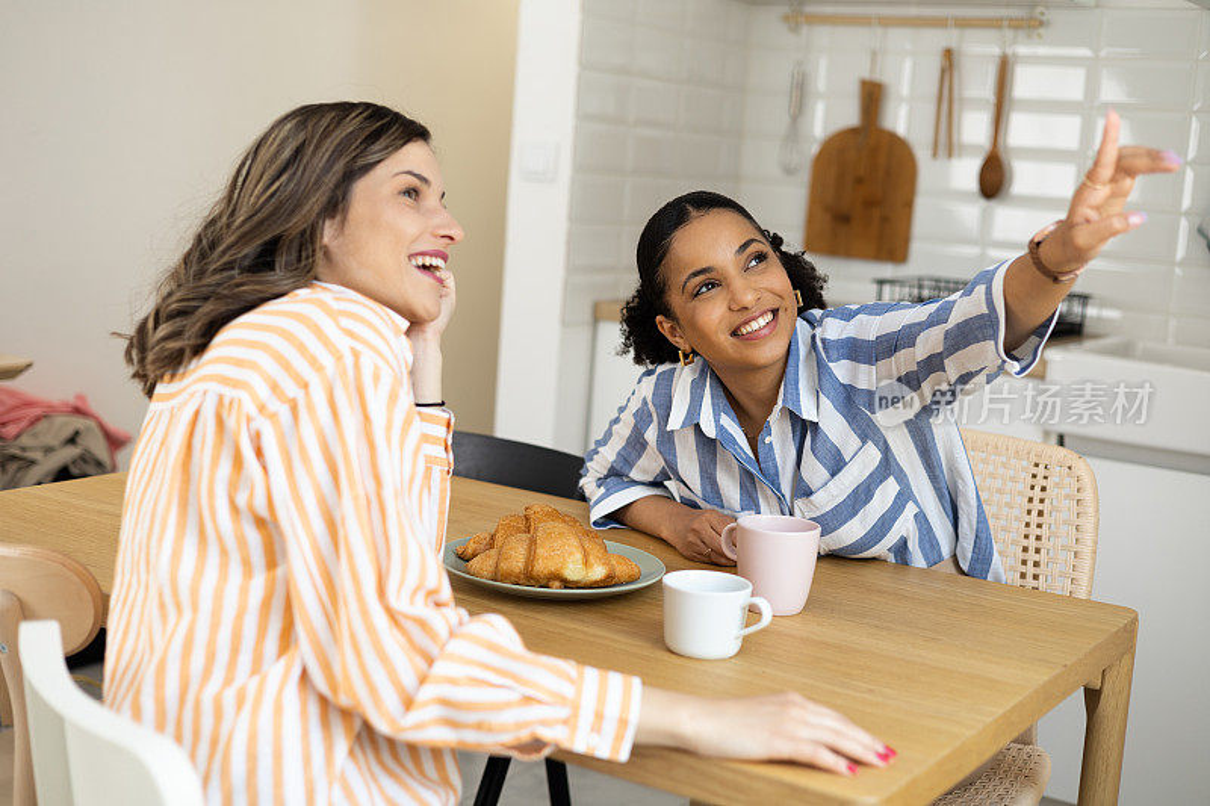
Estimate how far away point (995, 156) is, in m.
3.305
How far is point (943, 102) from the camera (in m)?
3.367
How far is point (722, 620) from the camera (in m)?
1.168
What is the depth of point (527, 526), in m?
1.431
